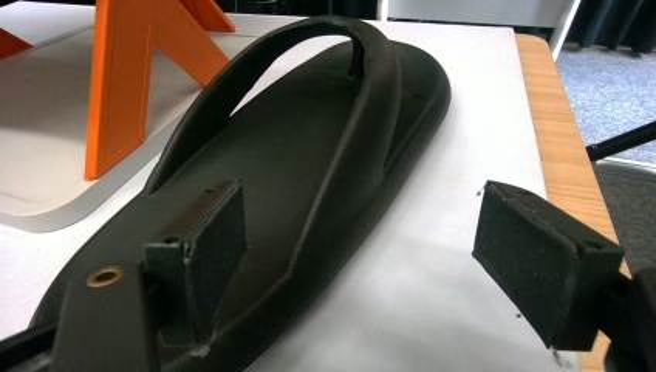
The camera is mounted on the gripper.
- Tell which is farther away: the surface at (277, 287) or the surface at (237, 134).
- the surface at (237, 134)
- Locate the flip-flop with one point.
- (310, 155)
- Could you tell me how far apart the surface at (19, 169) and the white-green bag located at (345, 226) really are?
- not in the image
